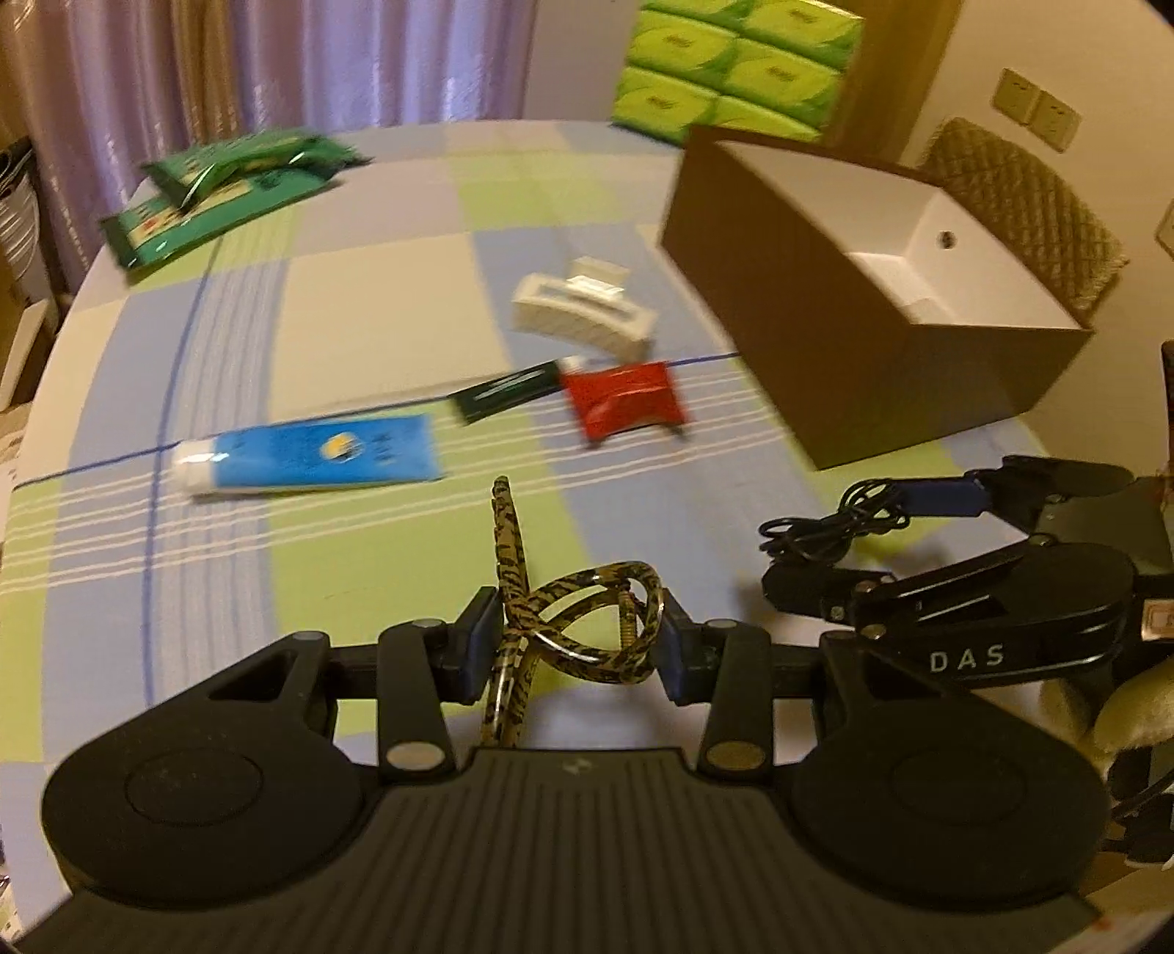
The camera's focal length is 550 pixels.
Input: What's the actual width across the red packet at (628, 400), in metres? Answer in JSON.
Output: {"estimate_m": 0.035}
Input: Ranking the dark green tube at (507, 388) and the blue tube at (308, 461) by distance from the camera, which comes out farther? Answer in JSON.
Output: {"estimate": "dark green tube"}
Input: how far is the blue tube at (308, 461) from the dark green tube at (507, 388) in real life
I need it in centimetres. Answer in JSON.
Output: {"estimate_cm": 11.7}
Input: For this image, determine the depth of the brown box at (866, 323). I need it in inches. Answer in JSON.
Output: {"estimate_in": 9.8}
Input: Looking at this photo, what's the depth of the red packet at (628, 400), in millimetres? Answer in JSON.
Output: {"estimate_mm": 294}
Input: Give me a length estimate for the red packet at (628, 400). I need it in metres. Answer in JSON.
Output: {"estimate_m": 0.058}
